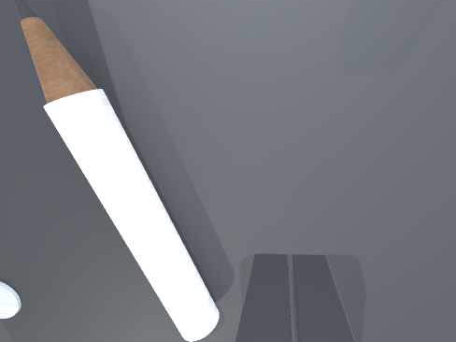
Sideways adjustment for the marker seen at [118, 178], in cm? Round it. To be in line with the marker seen at [118, 178], the fingertips should slide 6 centimeters to the left.
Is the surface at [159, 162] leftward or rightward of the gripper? To bring the tool in line with the surface at [159, 162], nudge it left.
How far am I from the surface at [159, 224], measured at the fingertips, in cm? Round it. The surface at [159, 224] is located 6 centimeters from the end effector's fingertips.
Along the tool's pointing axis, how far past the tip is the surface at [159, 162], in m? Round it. The remaining forward travel before the fingers are even with the surface at [159, 162] is 0.04 meters.
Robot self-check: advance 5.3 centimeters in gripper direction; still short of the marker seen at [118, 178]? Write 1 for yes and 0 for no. 0
